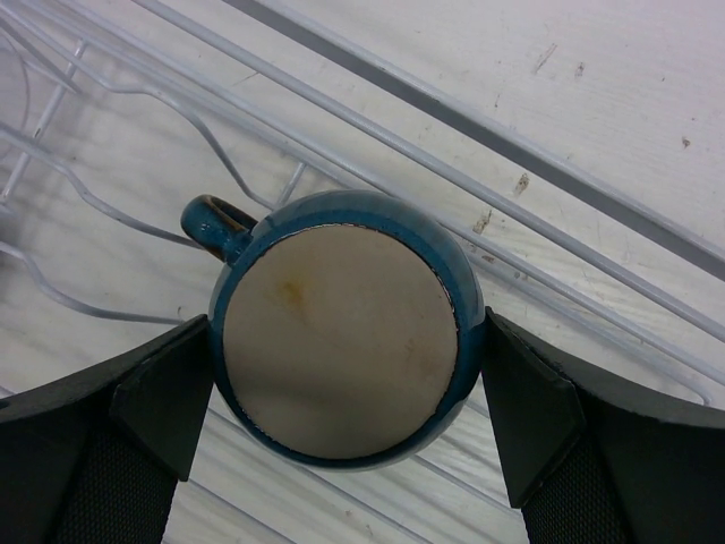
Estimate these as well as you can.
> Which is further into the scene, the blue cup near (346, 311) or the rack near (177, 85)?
The rack
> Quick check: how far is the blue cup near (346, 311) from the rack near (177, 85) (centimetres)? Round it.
16 centimetres
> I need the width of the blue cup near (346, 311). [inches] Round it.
3 inches
